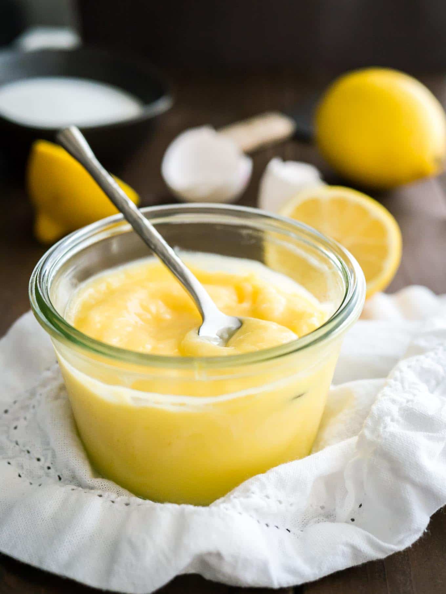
I'm trying to tell which is farther from the camera, the lemon curd at <194, 401> or the halved lemon at <353, 228>. Format: JSON
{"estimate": "halved lemon"}

how wide would u say the lemon curd at <194, 401> is
In inches, please. Format: JSON
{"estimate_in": 3.0}

Which one is less deep in the scene, the glass jar or the cracked eggshell half at <205, 166>? Format: JSON
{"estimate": "glass jar"}

Before the grasp: does the glass jar fit within a 2in grip aperture? Format: JSON
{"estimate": false}

How far is it from the glass jar at <198, 394> over to the cracked eggshell half at <205, 166>, in inches? Format: JSON
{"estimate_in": 10.0}

open gripper how much for the cracked eggshell half at <205, 166>, in inches? Format: JSON
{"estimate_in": 1.7}

